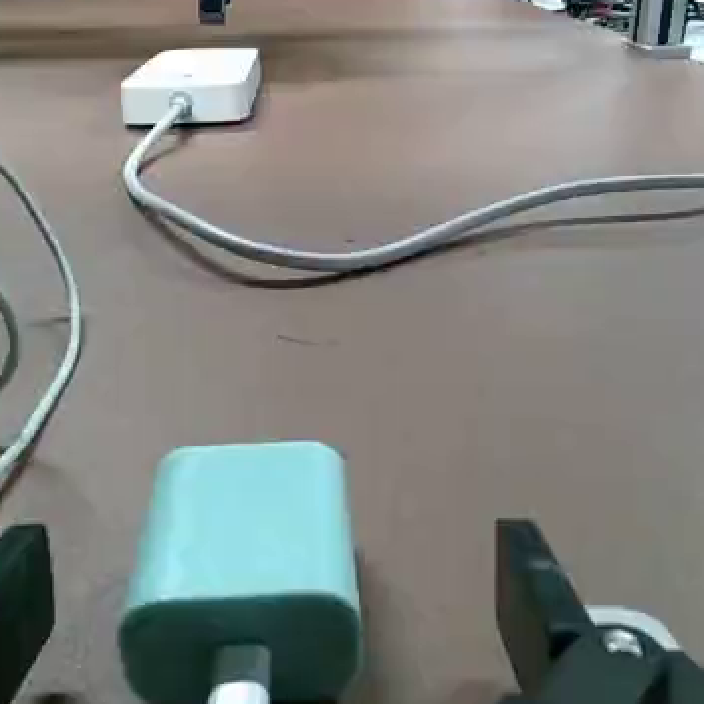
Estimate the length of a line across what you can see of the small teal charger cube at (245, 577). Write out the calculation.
True span ~ 4.0 cm
Edges: (130, 584), (356, 572)
Span in the image = sqrt((356 - 130)**2 + (584 - 572)**2) = 226 px
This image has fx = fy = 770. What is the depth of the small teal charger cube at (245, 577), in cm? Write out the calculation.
Distance = focal length * true span / span in the image = 770 * 4.0 / 226 = 13.6 cm
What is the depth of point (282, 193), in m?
0.40
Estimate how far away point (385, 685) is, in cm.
14.2
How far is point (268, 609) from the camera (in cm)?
12.9
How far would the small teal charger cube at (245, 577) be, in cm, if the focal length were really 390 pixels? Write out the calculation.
Distance = focal length * true span / span in the image = 390 * 4.0 / 226 = 6.9 cm
